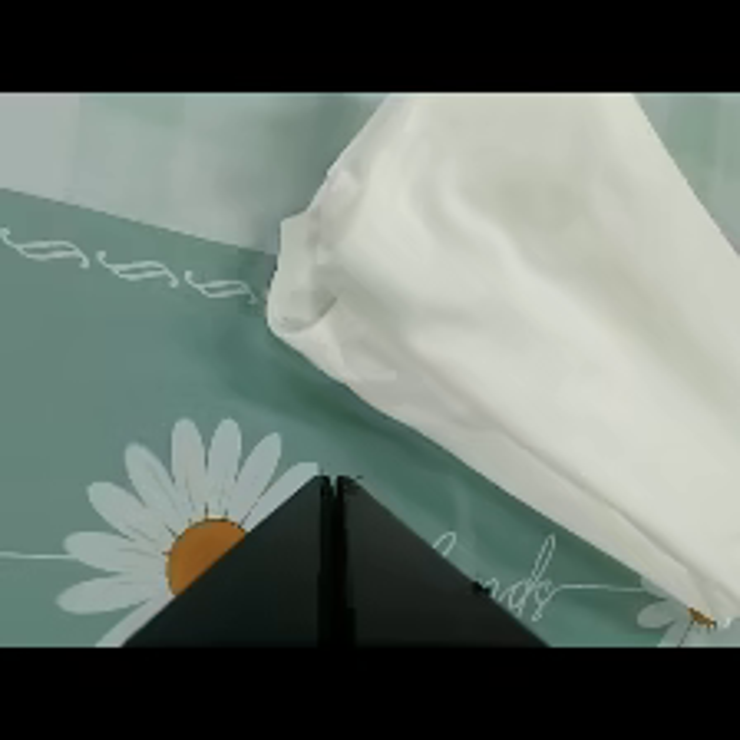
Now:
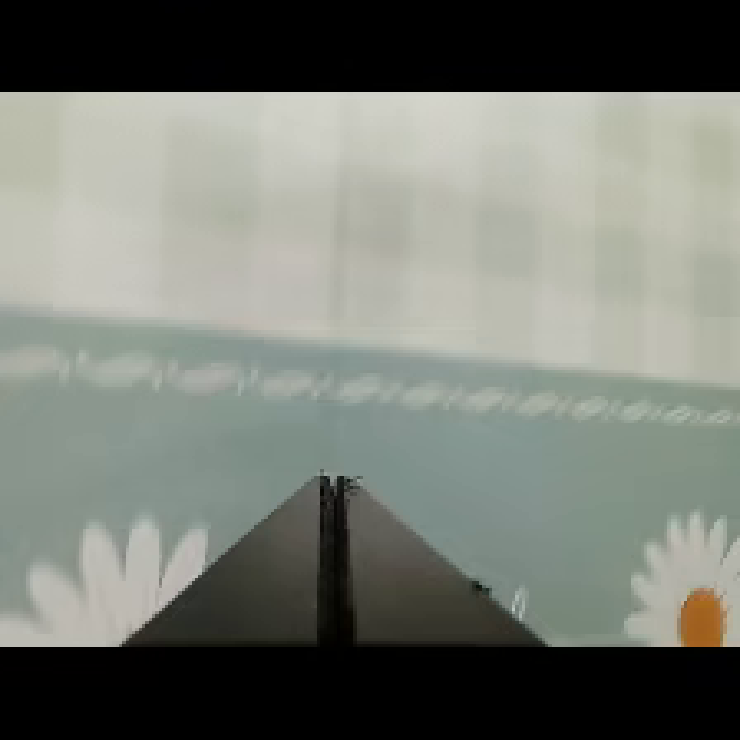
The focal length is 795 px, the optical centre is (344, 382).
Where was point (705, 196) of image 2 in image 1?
out of view
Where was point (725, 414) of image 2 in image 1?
out of view
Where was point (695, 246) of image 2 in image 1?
out of view
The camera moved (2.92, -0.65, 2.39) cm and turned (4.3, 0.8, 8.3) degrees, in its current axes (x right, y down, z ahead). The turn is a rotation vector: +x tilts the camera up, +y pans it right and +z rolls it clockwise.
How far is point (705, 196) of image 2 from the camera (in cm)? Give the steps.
In image 1: out of view, so can't triangulate
Depth by eye ≈ 47.0 cm
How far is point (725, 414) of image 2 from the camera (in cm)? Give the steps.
In image 1: out of view, so can't triangulate
Depth by eye ≈ 46.8 cm
